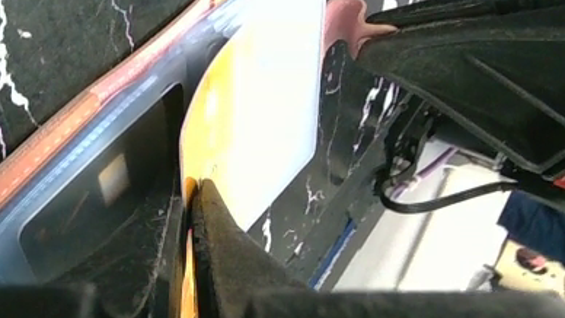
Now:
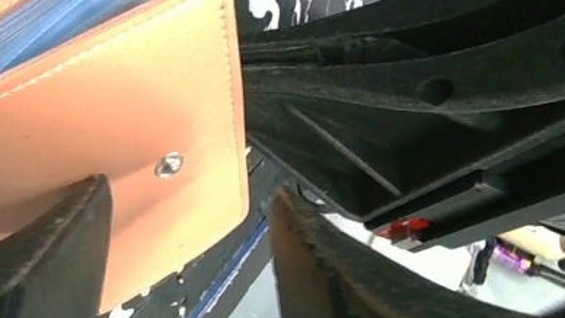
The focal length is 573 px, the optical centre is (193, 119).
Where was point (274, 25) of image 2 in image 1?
hidden
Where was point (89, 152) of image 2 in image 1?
moved
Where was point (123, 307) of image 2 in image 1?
hidden
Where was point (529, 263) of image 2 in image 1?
hidden
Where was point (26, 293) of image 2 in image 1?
on the gripper
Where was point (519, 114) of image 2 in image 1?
out of view
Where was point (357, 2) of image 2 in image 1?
hidden
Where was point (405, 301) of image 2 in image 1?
on the gripper
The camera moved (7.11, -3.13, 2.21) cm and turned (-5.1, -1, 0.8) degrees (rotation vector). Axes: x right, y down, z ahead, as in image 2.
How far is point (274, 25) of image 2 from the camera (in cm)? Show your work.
In image 1: hidden, so can't triangulate
Depth ≈ 27.3 cm
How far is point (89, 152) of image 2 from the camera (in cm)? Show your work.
In image 1: it moved, so can't triangulate
Depth ≈ 14.0 cm
